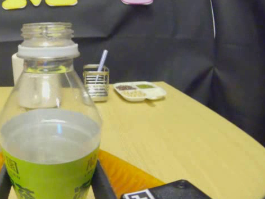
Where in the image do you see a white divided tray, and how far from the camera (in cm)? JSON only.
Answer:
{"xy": [140, 90], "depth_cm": 60.4}

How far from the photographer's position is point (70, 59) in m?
0.094

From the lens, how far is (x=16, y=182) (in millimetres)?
92

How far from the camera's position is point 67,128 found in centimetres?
8.9

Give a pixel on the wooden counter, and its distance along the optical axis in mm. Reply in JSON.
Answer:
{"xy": [192, 142], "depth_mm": 367}

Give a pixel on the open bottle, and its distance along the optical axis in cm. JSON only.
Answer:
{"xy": [49, 125], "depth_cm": 8.5}

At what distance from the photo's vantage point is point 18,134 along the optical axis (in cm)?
8.0

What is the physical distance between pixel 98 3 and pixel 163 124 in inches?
23.43

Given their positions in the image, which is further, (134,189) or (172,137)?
(172,137)

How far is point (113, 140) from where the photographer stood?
36.4 cm

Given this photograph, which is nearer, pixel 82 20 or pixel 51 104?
pixel 51 104

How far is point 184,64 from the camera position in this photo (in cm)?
86.2

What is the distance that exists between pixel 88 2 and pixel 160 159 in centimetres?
69.7

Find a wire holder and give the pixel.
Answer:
(96, 81)

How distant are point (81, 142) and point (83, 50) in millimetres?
687

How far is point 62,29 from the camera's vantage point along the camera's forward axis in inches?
3.38

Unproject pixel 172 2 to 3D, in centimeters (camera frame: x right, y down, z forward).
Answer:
(24.6, -49.9, 74.4)

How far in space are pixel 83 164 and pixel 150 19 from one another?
31.29 inches

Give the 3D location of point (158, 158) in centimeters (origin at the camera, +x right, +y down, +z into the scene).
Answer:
(5.9, 12.2, 32.1)

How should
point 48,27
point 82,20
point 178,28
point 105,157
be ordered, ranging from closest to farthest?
point 48,27 → point 105,157 → point 82,20 → point 178,28

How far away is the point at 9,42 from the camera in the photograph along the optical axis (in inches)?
22.01
